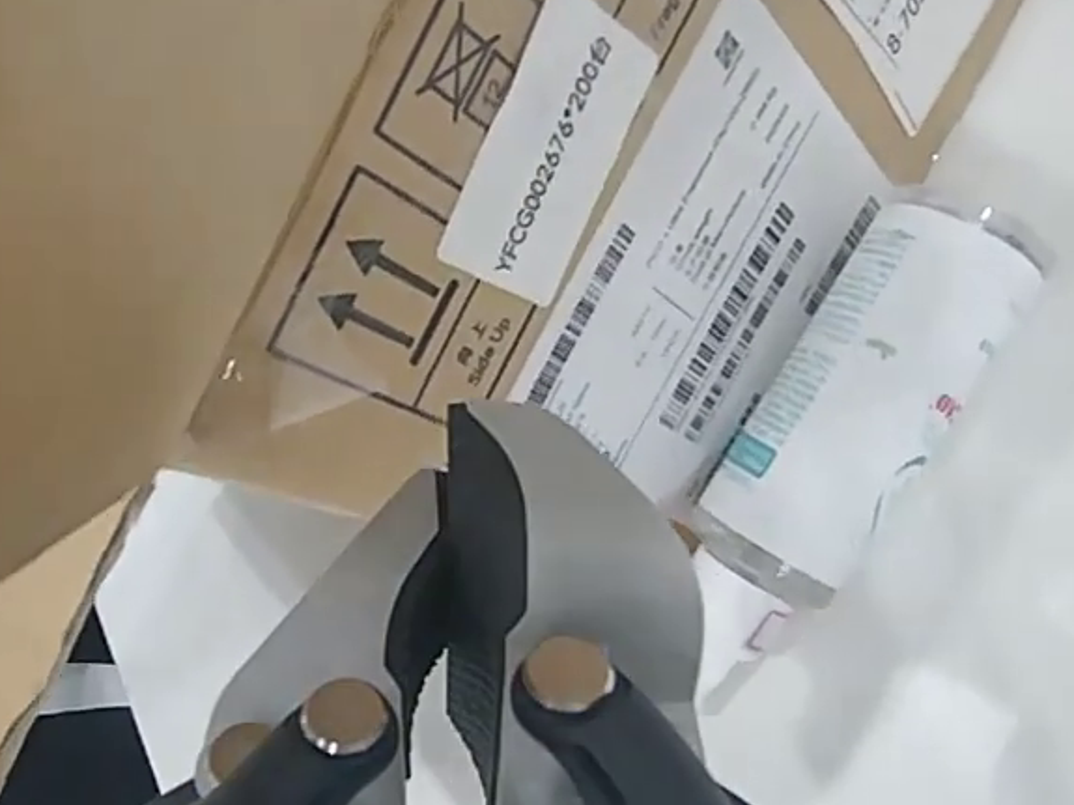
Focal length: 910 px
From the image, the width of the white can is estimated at 1.5 inches.
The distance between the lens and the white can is 8.1 inches.
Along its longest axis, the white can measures 4.1 inches.
